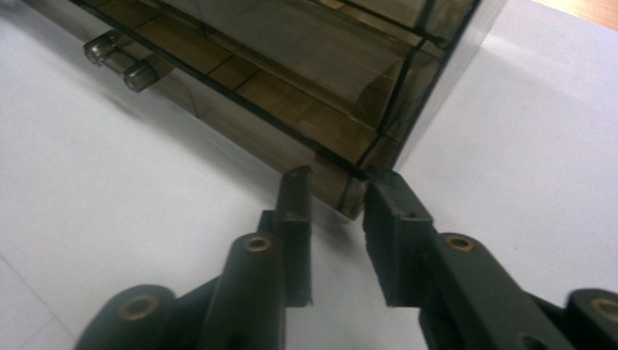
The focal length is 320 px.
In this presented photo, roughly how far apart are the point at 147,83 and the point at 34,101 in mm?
68

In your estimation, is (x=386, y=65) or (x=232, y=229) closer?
(x=386, y=65)

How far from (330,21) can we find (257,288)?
6.9 cm

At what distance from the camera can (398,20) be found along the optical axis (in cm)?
7.4

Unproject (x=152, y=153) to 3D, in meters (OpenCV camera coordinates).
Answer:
(-0.066, -0.009, 0.135)

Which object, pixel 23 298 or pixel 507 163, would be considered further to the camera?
pixel 507 163

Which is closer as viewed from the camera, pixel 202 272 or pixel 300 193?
pixel 300 193

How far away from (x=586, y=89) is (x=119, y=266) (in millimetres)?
237

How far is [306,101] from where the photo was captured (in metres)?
0.095

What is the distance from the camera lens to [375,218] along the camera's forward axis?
83 millimetres

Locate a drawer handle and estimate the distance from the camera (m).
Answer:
(118,60), 0.126 m

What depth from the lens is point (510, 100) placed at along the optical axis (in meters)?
0.165

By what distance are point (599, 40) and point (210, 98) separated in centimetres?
23.8

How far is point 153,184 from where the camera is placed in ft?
0.416

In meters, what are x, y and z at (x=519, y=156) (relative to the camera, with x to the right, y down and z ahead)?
(0.096, -0.008, 0.146)

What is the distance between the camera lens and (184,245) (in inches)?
4.51

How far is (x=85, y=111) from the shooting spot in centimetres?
14.4

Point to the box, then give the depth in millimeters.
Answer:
(293, 42), 84 millimeters

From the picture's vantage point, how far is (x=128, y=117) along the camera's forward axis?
144mm
